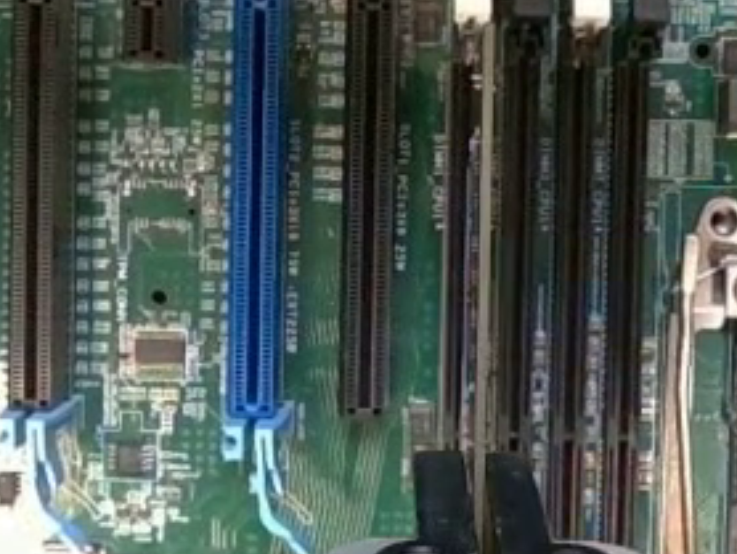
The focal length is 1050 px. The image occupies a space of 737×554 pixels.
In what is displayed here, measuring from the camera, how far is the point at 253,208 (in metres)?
0.194

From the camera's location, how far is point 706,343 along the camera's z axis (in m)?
0.199

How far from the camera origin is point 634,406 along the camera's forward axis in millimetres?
199

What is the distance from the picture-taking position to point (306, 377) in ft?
0.669

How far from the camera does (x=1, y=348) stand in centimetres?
20.4

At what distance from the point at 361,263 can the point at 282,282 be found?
16 millimetres

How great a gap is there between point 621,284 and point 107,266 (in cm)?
9.8

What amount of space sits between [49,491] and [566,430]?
0.098 meters

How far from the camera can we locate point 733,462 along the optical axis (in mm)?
202

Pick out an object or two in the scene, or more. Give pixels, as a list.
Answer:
- ram (486, 213)

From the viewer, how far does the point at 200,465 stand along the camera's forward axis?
20.7cm

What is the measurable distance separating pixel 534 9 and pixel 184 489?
0.112m

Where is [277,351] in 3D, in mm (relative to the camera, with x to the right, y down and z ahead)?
(-17, 14, 200)

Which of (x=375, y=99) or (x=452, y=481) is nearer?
(x=452, y=481)

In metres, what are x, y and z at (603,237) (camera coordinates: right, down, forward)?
(0.044, -0.008, 0.196)

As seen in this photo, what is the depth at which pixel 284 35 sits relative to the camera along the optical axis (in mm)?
190

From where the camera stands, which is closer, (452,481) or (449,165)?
(452,481)
